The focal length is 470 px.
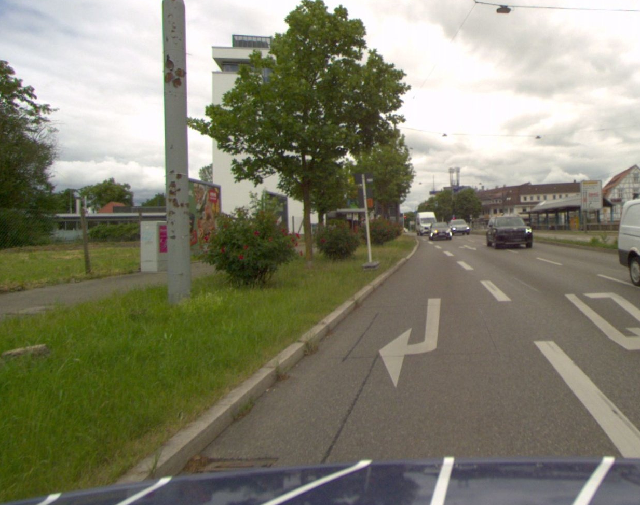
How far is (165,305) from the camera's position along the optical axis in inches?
374

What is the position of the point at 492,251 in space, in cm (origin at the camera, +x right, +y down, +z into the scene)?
(862, 0, 2223)

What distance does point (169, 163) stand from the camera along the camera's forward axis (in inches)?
344

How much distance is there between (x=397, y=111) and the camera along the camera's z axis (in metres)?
14.1

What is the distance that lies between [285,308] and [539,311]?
14.7 ft

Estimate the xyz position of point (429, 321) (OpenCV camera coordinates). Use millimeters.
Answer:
(1881, 1169, 7816)

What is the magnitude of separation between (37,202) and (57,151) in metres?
6.41

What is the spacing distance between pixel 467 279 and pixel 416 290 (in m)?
2.23

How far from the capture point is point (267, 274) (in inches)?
417

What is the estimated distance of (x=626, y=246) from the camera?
8885 millimetres

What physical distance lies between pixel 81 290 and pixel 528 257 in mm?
14696

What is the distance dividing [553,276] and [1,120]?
43403 mm

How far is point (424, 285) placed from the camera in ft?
39.1

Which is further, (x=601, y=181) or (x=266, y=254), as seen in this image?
(x=601, y=181)

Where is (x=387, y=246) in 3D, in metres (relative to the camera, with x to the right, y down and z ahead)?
(3.90, -0.30, 25.76)

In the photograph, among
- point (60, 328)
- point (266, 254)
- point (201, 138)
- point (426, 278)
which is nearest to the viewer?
point (60, 328)

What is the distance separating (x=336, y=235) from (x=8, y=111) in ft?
127

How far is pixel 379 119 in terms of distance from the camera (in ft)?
52.8

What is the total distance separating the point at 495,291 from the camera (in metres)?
10.4

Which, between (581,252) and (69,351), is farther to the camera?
(581,252)

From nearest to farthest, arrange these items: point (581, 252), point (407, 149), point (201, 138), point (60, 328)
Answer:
point (60, 328)
point (201, 138)
point (581, 252)
point (407, 149)

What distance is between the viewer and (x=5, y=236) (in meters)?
41.4

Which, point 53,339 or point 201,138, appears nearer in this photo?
point 53,339
